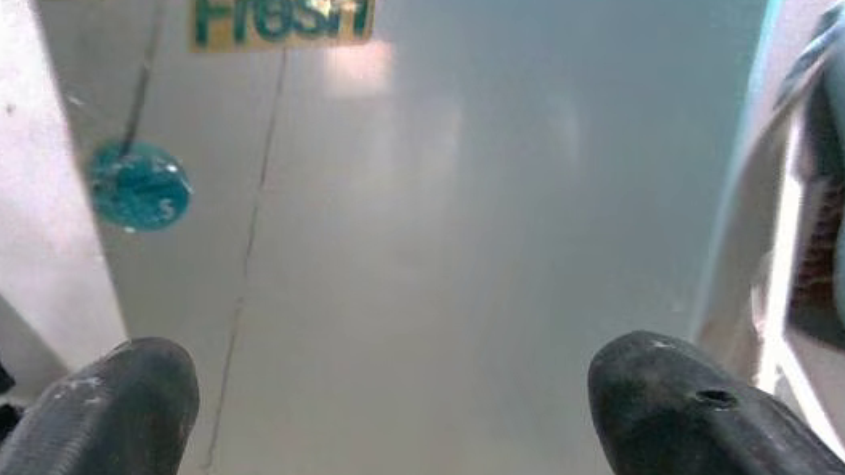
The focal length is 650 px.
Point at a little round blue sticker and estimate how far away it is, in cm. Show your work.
Location: (140, 186)
Edges: (141, 143), (141, 231)
Size in pixels = 231 - 143 = 88 px
Real size ~ 6.4 cm
Distance = focal length * real size / size in pixels = 650 * 6.4 / 88 = 47.3 cm
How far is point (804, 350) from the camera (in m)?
0.756
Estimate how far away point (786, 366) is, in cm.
73.5
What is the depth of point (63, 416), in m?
0.071
